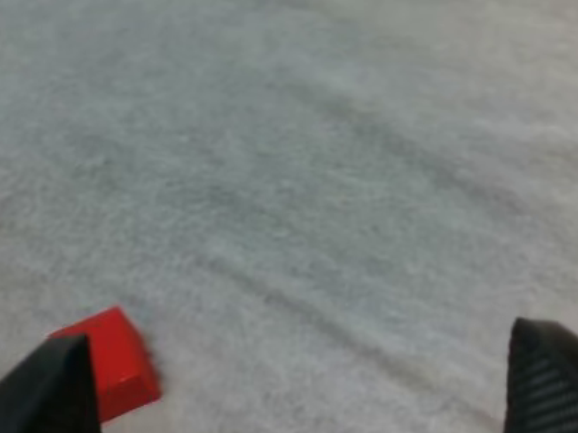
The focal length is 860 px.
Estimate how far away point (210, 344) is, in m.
0.447
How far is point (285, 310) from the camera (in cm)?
44.9
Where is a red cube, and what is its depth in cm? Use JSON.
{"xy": [107, 361], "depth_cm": 41.4}
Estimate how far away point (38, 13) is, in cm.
59.8
